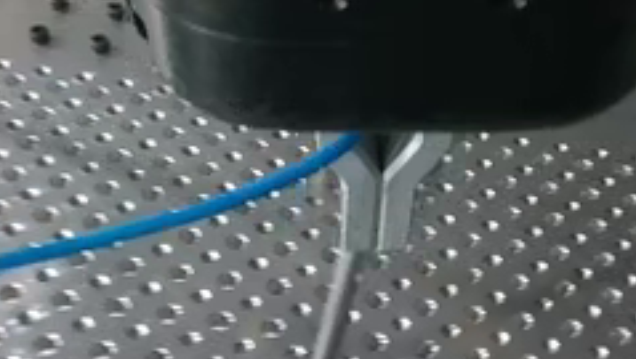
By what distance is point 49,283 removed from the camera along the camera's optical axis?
1.026ft

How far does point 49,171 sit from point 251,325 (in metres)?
0.117

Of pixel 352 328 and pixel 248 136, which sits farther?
pixel 248 136

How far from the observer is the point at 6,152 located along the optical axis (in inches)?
14.12

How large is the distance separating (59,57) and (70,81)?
20 mm

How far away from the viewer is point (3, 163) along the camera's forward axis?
35.2 cm

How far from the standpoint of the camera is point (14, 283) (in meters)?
0.311

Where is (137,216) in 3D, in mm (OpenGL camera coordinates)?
(-76, -16, -341)

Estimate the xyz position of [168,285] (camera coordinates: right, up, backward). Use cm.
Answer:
(-5.9, -4.2, -31.9)

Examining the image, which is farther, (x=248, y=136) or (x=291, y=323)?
(x=248, y=136)

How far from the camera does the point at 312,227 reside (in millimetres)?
350

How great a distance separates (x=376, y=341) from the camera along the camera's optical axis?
0.316m

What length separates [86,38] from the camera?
1.377 feet

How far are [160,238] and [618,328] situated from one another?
192mm

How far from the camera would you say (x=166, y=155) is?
14.50 inches

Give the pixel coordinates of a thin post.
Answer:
(331, 312)

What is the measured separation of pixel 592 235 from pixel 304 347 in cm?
14.8

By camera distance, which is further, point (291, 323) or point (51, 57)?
point (51, 57)

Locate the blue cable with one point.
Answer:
(73, 245)
